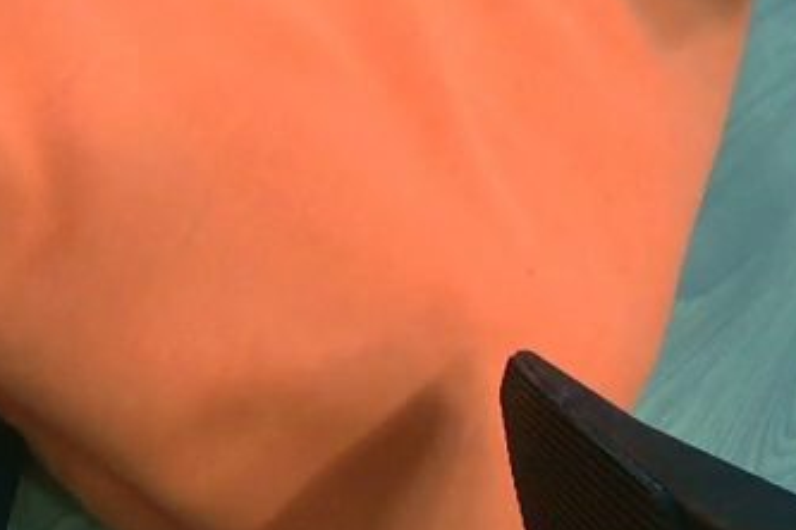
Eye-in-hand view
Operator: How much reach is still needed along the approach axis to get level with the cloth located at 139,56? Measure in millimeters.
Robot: 23 millimeters forward.
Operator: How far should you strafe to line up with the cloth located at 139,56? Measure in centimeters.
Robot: Roughly 1.6 centimeters left.
